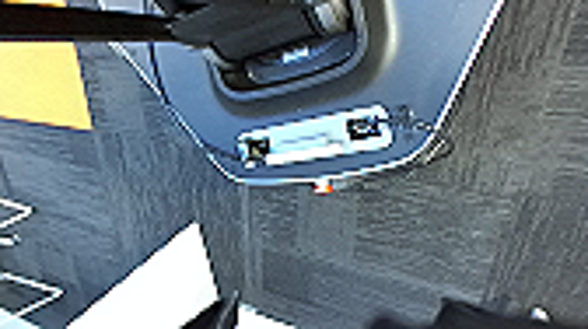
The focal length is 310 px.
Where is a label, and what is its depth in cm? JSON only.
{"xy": [309, 141], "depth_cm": 41.0}
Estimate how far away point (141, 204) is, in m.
1.036
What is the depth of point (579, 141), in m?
0.534
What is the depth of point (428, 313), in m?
0.763
